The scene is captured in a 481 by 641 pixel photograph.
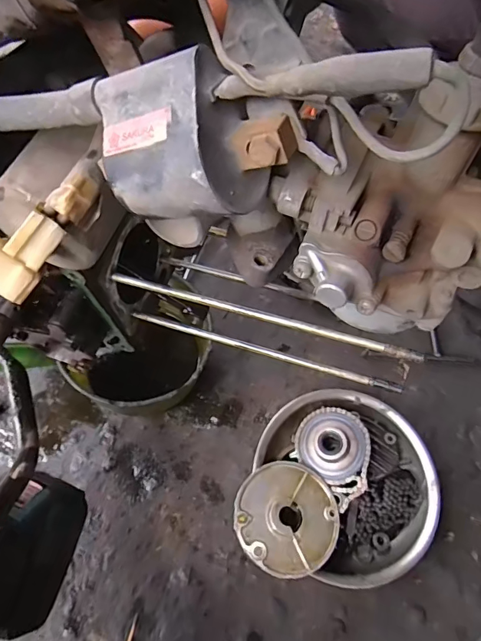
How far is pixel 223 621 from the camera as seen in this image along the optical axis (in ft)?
1.545

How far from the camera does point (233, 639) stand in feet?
1.526

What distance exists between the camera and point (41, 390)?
575 millimetres

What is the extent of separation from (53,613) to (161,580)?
112 millimetres

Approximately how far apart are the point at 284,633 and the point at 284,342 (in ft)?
1.117

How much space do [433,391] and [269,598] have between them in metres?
0.339

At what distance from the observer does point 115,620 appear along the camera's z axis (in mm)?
465

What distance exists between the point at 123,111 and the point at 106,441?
1.579 ft

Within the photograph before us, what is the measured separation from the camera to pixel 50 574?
36.1 cm

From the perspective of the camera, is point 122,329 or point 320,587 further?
point 320,587

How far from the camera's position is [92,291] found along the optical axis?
0.270 meters

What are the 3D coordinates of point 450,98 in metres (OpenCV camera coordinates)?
(0.057, -0.060, 0.120)

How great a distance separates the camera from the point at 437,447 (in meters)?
0.586

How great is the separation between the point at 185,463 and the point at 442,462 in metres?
0.331

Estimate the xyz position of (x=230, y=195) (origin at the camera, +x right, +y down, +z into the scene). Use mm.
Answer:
(-3, -36, 129)

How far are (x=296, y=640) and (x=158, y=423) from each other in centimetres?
28.0

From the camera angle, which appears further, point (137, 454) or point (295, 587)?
point (137, 454)

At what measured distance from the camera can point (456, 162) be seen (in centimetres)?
13.4

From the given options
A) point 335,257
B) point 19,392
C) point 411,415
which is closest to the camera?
point 335,257

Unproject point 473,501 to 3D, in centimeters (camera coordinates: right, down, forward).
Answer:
(28.8, 22.5, 55.1)

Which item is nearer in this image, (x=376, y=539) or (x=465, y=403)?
(x=376, y=539)

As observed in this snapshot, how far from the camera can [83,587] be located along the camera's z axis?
477 millimetres

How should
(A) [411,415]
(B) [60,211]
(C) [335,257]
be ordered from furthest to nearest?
(A) [411,415] > (B) [60,211] > (C) [335,257]
